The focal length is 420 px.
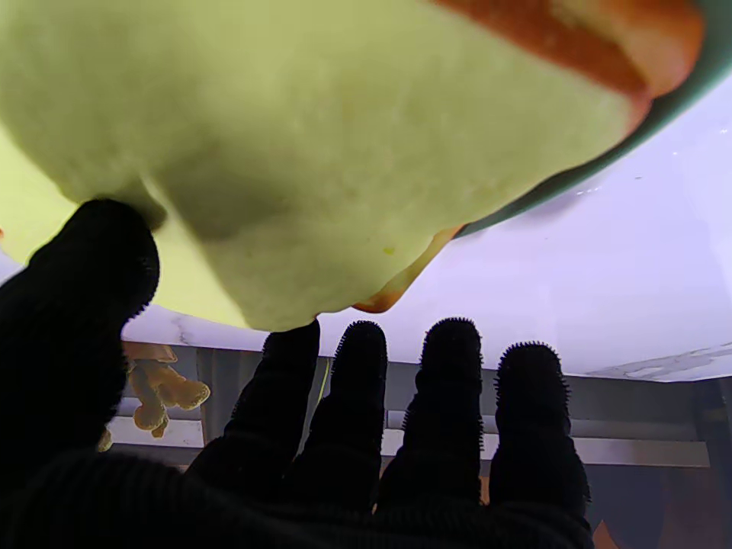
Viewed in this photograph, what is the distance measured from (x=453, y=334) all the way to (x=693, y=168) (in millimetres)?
83

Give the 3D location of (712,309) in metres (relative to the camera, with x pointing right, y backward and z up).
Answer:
(0.196, -0.254, -0.020)

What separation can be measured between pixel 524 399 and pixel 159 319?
0.278 metres

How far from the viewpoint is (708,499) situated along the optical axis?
1.622 feet

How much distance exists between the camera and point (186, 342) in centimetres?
37.9

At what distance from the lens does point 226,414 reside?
0.402m

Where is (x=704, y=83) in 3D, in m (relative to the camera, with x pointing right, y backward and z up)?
(0.074, -0.099, 0.042)

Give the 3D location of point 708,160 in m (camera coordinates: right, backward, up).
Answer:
(0.095, -0.125, 0.032)

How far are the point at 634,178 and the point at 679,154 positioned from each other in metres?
0.013

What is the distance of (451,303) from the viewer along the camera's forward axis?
0.259 metres

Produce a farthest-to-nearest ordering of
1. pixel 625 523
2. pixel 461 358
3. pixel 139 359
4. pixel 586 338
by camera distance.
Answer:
pixel 625 523 > pixel 139 359 > pixel 586 338 > pixel 461 358

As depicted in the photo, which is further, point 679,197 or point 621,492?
point 621,492

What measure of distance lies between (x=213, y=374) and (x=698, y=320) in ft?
1.279

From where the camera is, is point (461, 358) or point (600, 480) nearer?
point (461, 358)

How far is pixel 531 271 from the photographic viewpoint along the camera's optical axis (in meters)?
0.208

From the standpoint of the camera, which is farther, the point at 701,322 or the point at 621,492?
the point at 621,492

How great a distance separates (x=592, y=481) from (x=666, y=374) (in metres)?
0.138

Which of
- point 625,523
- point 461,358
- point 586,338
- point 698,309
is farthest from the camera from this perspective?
point 625,523

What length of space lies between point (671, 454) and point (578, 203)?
1.626 ft

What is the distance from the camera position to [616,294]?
0.766ft

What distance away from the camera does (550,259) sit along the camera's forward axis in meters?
0.193

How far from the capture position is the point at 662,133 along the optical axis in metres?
0.115

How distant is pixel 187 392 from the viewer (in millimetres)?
398
